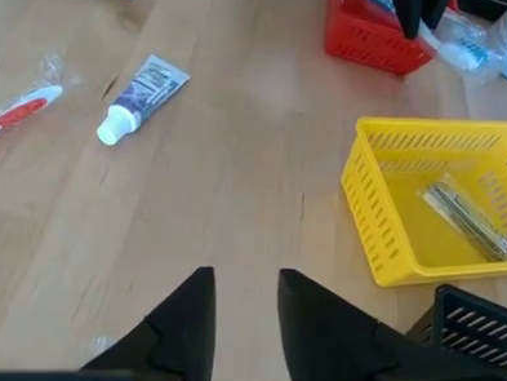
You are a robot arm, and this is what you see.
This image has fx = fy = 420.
### Tell me how wide the small white tube at pixel (x=159, y=80) is. (in millimeters) Roughly is fine.
27 mm

### Between the small white tube at pixel (x=159, y=80) and the red basket at pixel (x=365, y=41), how far is it, in millimeters? Roughly is fine.
194 mm

